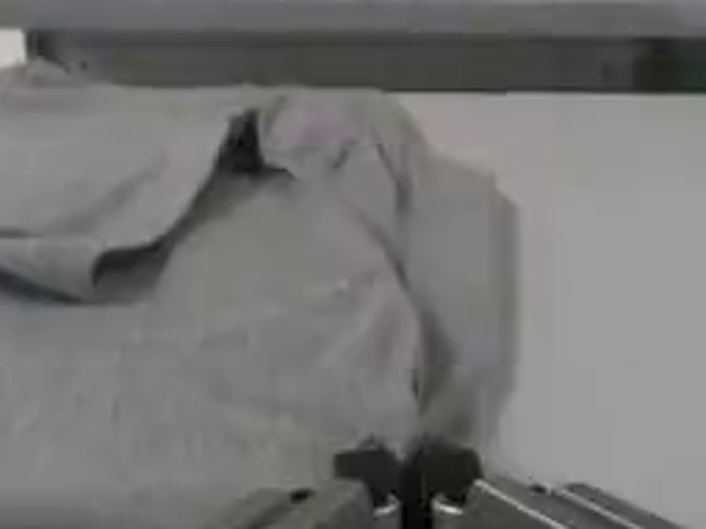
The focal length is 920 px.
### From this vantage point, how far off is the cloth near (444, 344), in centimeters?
28.4 cm.

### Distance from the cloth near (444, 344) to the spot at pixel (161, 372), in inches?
3.4 in.

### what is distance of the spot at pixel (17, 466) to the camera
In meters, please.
0.233 m.

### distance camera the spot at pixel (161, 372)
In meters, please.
0.271 m.

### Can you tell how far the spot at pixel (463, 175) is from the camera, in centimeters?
39.4 cm.

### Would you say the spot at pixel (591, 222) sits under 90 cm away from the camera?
Yes.

